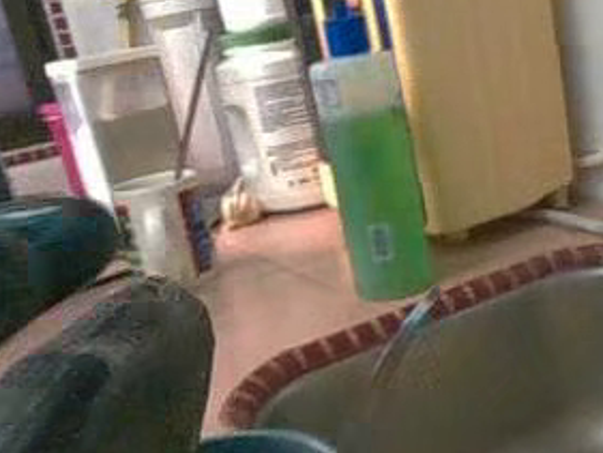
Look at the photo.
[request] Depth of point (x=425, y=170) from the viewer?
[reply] 0.662 m.
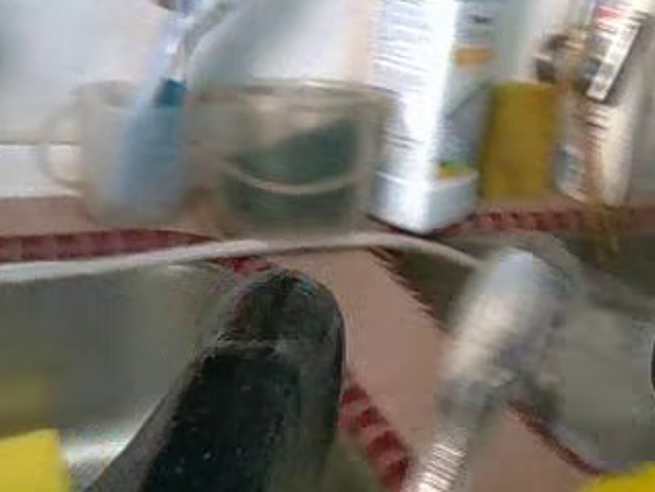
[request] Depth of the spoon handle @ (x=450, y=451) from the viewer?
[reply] 0.176 m.
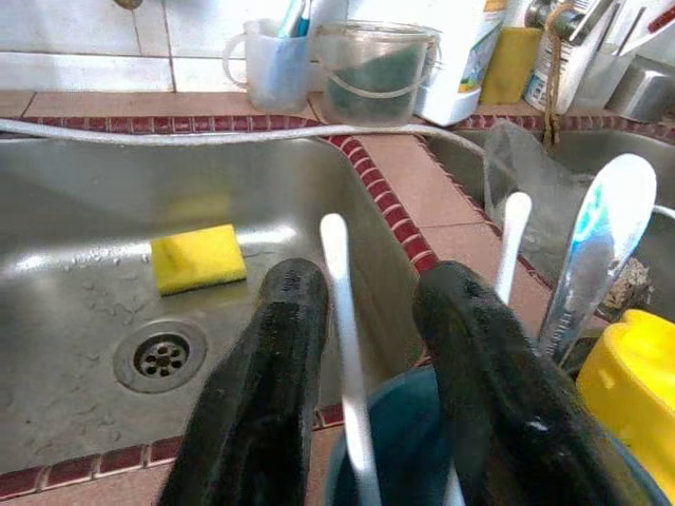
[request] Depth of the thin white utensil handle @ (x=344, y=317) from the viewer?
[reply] 0.100 m.
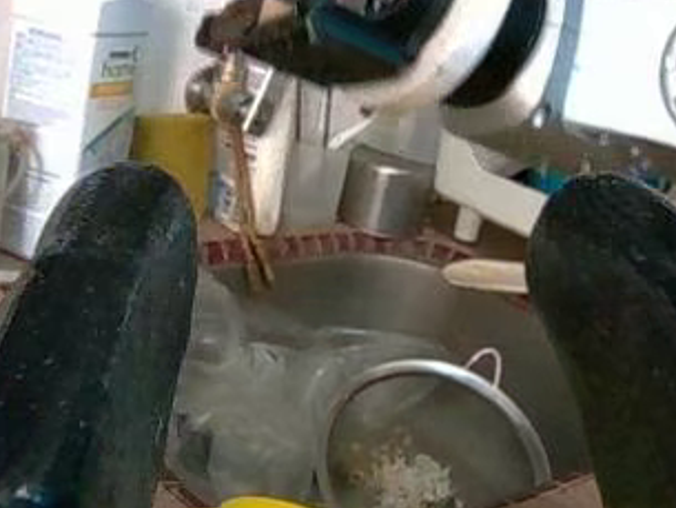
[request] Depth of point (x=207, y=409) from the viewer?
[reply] 0.648 m.
